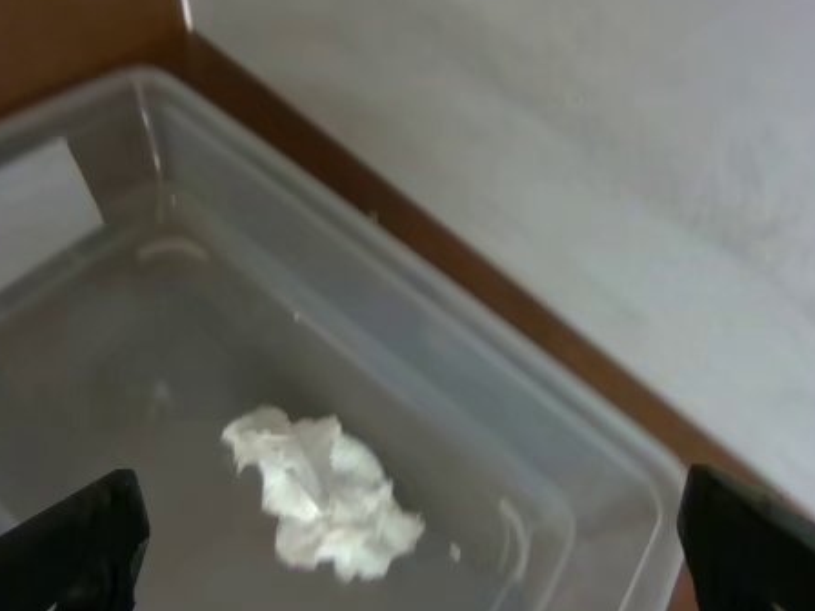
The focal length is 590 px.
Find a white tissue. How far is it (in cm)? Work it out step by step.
Position in the image: (346, 526)
Opposite edges: (255, 409), (379, 578)
Size in pixels = √((379 − 255)² + (578 − 409)²) = 210 px
Real size ≈ 9.9 cm
Distance = focal length × real size / size in pixels = 590 × 9.9 / 210 = 27.8 cm
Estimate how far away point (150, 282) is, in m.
0.339
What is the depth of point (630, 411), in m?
0.357
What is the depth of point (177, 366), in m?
0.315
